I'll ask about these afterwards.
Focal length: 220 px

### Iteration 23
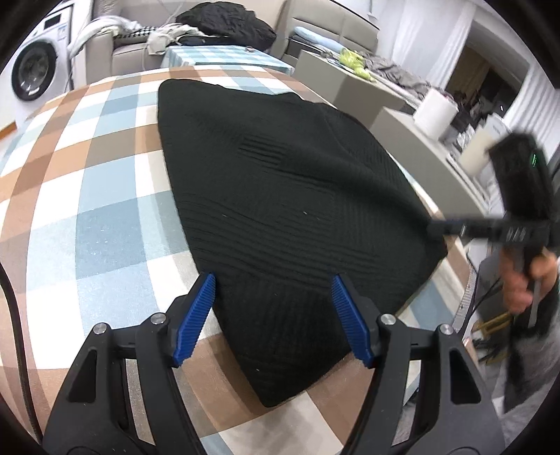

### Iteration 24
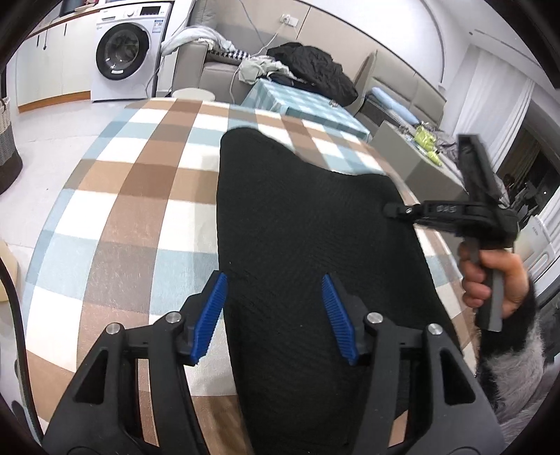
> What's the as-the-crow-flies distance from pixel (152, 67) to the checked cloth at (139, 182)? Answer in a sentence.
Between pixel (152, 67) and the checked cloth at (139, 182), the distance is 181 centimeters.
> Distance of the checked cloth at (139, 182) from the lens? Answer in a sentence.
In camera coordinates, the checked cloth at (139, 182) has a depth of 24 centimeters.
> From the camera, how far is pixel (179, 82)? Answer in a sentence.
Along the camera's viewing axis, pixel (179, 82) is 131 centimeters out.
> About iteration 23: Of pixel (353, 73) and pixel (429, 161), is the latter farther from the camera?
no
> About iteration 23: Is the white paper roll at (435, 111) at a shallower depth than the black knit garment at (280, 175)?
no
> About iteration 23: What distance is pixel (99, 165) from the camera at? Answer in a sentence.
Relative to the camera, pixel (99, 165) sits at a depth of 18 centimeters.
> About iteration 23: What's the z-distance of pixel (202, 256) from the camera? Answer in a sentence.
The camera sees pixel (202, 256) at a depth of 14 centimeters.
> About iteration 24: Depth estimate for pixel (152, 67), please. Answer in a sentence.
Measured from the camera, pixel (152, 67) is 125 centimeters away.
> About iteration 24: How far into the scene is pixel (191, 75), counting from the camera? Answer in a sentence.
The z-distance from the camera to pixel (191, 75) is 128 centimeters.
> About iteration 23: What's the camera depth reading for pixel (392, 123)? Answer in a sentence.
From where the picture was taken, pixel (392, 123) is about 51 centimeters away.
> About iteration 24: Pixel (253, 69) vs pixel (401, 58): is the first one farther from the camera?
no
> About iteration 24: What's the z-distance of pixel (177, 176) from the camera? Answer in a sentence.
The distance from the camera to pixel (177, 176) is 27 centimeters.
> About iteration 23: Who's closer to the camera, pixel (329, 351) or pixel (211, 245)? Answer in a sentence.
Of pixel (329, 351) and pixel (211, 245), the shallower in depth is pixel (329, 351).
